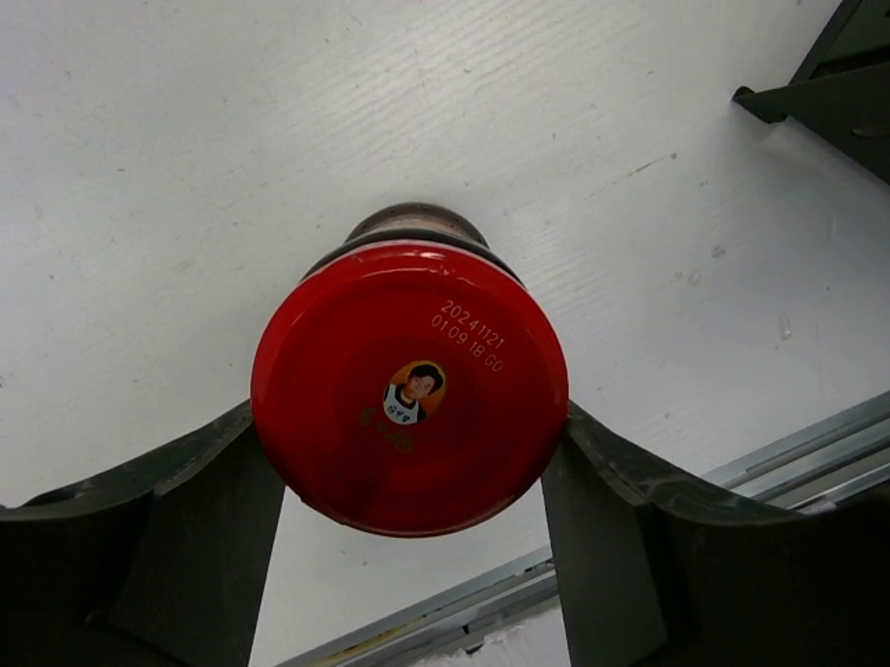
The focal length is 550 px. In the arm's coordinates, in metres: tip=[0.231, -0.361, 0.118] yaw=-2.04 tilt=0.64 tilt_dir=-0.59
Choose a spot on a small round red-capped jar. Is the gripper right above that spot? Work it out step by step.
Small round red-capped jar: at (410, 403)
Spot straight below the gripper: (414, 400)
Offset right in the image ≈ -0.002 m
Offset up in the image ≈ 0.013 m
Image right, in the arm's axes = (cos(yaw), sin(yaw)) = (cos(-2.04), sin(-2.04)) = (-0.452, -0.892)
Image up, in the arm's axes = (-sin(yaw), cos(yaw)) = (0.892, -0.452)
Move = offset right × image right + offset up × image up = -0.002 × (-0.452, -0.892) + 0.013 × (0.892, -0.452) = (0.013, -0.004) m
Goal = tip + move = (0.231, -0.361) + (0.013, -0.004) = (0.244, -0.365) m
Distance to move = √(0.013² + (-0.004)²) = 0.014 m
Lined up (within 0.02 m)? 0.014 < 0.02, so yes
